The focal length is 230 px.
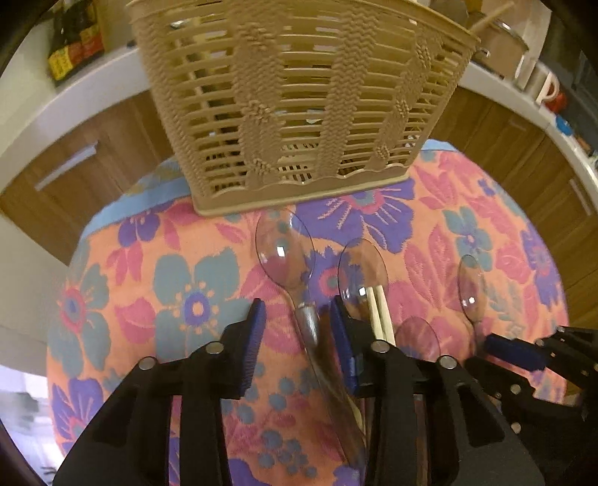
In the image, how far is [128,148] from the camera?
0.704 ft

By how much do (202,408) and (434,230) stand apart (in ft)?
0.630

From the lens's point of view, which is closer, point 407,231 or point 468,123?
point 407,231

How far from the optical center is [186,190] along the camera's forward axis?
0.165 metres

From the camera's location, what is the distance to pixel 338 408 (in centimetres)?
10.5

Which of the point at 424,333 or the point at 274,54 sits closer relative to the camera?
the point at 274,54

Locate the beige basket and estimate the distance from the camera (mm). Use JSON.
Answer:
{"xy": [299, 92], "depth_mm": 92}

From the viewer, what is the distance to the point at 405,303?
0.138 metres

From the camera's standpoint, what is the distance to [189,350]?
0.377 feet

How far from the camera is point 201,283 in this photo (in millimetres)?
134

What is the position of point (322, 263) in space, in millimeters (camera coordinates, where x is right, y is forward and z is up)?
(15, 147, -10)

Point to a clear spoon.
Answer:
[286,253]

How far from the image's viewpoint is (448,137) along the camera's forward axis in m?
0.376

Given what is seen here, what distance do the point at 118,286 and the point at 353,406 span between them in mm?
172

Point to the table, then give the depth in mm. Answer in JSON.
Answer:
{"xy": [148, 262], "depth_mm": 136}

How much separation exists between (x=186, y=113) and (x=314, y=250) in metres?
0.112

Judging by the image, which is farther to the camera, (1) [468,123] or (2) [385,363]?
(1) [468,123]

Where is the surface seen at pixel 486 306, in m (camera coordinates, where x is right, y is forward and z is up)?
(0.157, 0.139, -0.048)

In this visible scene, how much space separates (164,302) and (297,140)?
12.7cm

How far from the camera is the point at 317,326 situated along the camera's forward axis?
0.124 m
